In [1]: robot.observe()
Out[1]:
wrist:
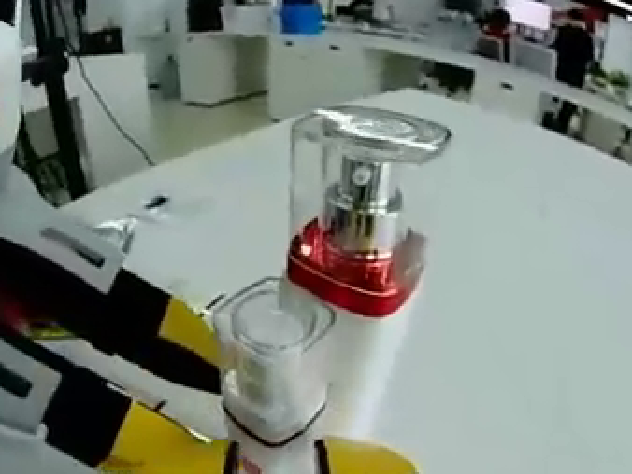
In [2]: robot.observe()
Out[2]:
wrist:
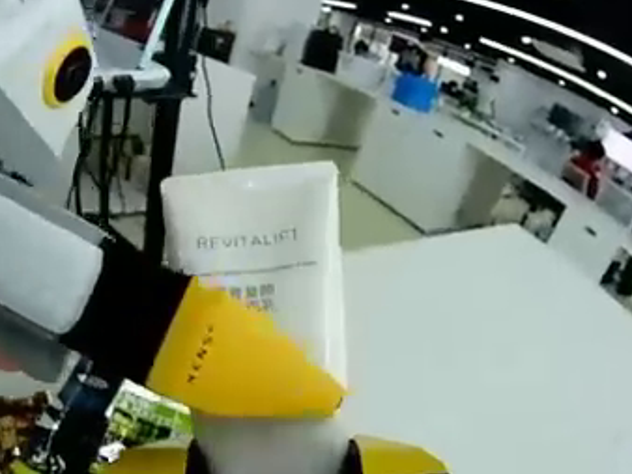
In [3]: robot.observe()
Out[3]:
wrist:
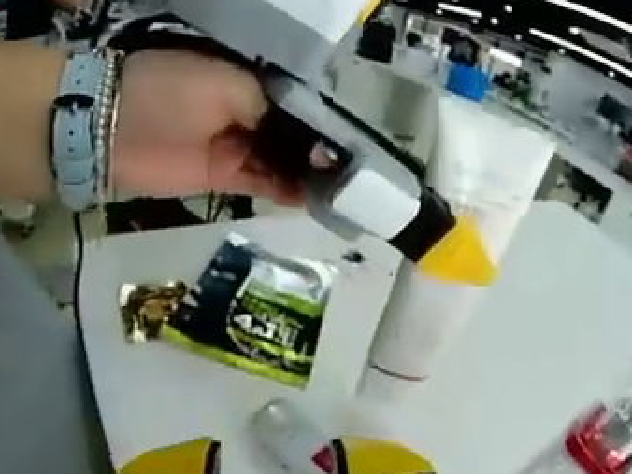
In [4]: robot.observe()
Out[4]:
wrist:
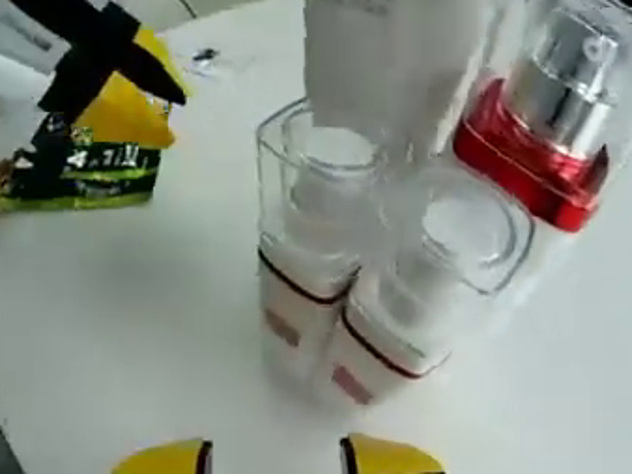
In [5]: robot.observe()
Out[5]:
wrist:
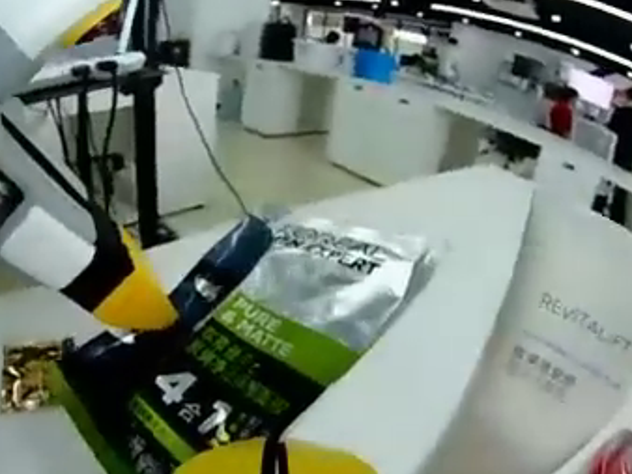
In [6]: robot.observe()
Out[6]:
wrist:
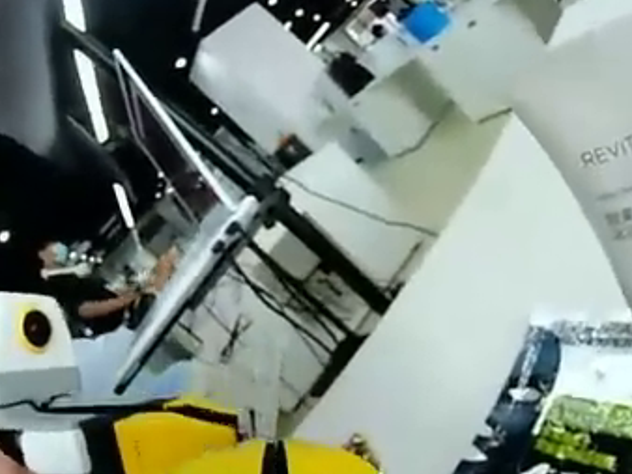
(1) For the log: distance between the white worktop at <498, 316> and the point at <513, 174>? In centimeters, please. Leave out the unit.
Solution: 22.0
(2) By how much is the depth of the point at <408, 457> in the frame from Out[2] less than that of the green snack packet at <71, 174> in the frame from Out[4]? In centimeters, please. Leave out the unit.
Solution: 14.3
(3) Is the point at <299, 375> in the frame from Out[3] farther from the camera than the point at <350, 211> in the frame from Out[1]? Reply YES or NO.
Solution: YES
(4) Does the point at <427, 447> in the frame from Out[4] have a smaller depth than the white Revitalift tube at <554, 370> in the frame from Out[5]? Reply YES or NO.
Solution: NO
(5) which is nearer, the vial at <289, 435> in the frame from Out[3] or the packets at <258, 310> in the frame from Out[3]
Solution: vial
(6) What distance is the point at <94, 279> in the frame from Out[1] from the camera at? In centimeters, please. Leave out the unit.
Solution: 12.3
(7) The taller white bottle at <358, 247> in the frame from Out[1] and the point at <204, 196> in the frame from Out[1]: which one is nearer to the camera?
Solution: taller white bottle at <358, 247> in the frame from Out[1]
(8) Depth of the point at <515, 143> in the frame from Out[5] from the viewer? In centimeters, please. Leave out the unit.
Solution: 322.3
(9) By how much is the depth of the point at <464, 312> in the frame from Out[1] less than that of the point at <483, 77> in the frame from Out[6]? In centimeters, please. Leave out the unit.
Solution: 217.8
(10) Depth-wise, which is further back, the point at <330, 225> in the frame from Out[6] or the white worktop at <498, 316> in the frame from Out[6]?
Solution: point at <330, 225> in the frame from Out[6]
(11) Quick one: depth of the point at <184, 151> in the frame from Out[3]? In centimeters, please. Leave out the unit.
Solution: 15.2
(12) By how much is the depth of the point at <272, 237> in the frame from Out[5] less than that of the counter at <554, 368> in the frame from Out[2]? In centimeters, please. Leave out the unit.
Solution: 23.8
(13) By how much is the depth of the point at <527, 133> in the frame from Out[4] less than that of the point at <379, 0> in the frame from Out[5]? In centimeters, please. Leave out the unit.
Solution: 460.6
